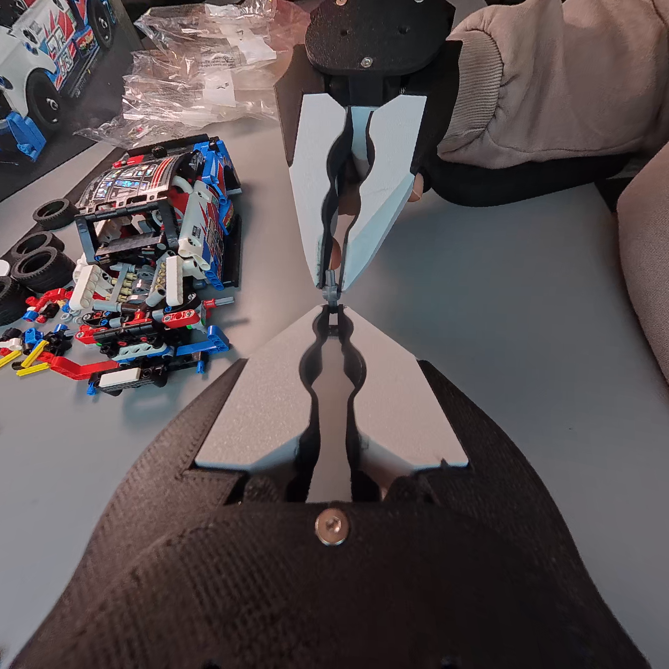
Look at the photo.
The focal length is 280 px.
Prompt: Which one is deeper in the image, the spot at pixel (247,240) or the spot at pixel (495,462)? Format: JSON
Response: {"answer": "spot at pixel (247,240)"}

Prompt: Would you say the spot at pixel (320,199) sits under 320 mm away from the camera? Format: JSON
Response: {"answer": true}

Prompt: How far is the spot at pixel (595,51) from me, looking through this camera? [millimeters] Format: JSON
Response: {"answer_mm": 210}

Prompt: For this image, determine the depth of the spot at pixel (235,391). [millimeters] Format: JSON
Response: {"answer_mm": 83}

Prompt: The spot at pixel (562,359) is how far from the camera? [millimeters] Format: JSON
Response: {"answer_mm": 176}

